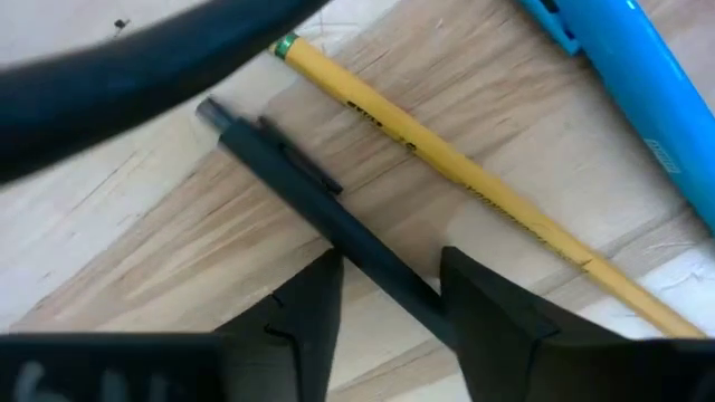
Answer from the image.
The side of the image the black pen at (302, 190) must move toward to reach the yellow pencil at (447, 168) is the right.
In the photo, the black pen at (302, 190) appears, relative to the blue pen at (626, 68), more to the left.
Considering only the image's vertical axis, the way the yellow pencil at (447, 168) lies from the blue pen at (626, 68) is down.
